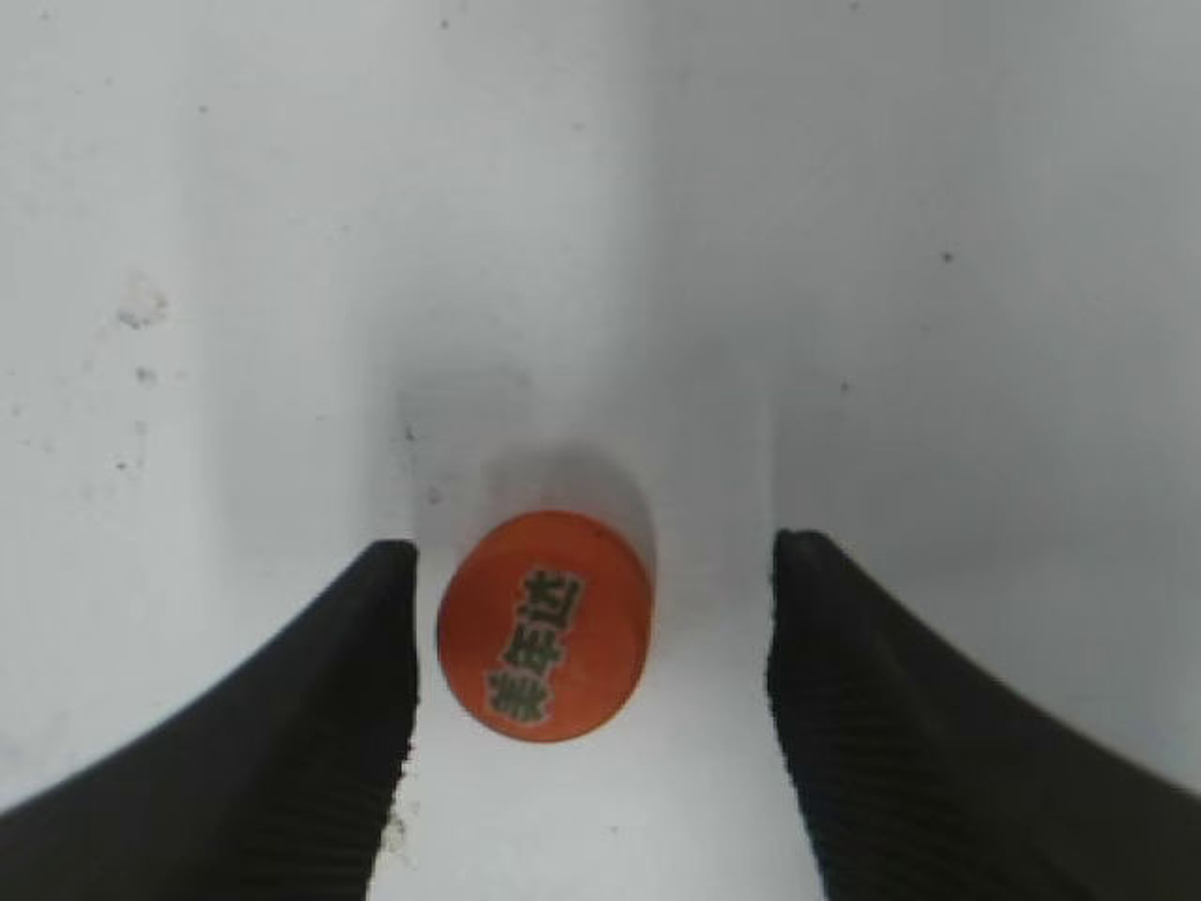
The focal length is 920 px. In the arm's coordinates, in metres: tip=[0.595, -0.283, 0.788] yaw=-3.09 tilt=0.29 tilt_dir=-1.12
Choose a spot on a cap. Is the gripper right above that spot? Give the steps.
Cap: pixel (545, 648)
Where the gripper would land: (595, 609)
Error right in the image: about -0.005 m
Error up in the image: about -0.004 m
Image right, in the arm's axes = (cos(yaw), sin(yaw)) = (cos(-3.09), sin(-3.09)) = (-0.999, -0.052)
Image up, in the arm's axes = (-sin(yaw), cos(yaw)) = (0.052, -0.999)
Move = error right * image right + error up * image up = -0.005 * (-0.999, -0.052) + (-0.004) * (0.052, -0.999) = (0.005, 0.004) m
Goal = tip + move = (0.595, -0.283) + (0.005, 0.004) = (0.600, -0.279) m
Distance to move = sqrt(0.005^2 + 0.004^2) = 0.006 m
Lined up (within 0.02 m)? 0.006 < 0.02, so yes
